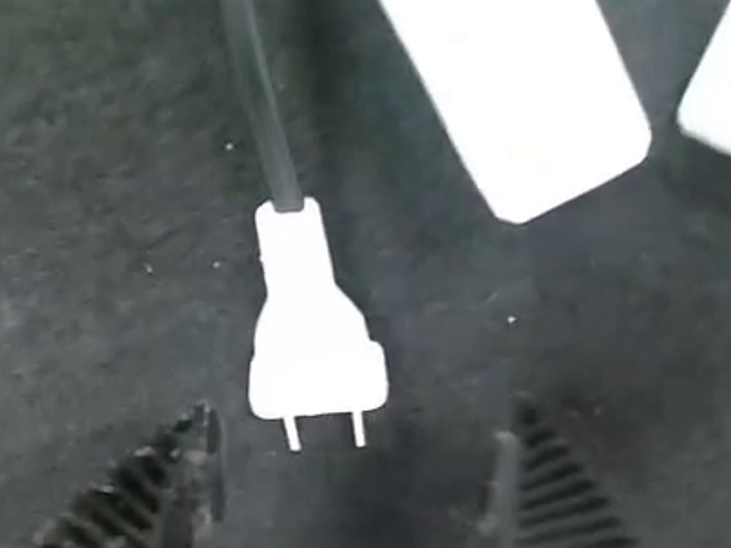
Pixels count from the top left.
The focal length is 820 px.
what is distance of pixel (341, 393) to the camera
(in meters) 0.135
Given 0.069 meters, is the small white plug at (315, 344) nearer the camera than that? no
